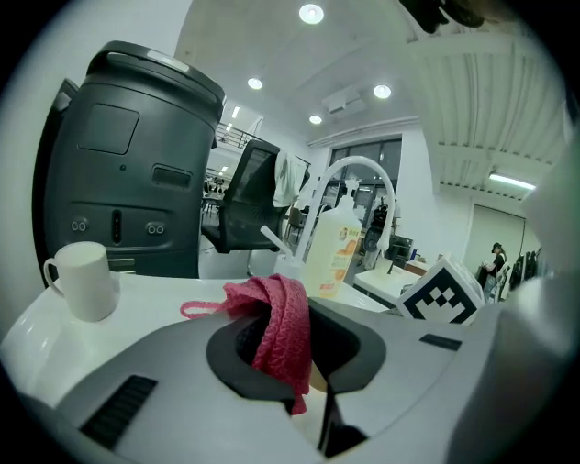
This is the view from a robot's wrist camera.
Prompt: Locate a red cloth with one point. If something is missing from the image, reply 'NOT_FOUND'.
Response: (280, 313)

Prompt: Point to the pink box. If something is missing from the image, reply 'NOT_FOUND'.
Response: NOT_FOUND

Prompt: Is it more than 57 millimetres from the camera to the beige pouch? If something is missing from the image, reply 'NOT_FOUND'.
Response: NOT_FOUND

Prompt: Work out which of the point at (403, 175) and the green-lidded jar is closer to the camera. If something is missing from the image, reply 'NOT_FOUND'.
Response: NOT_FOUND

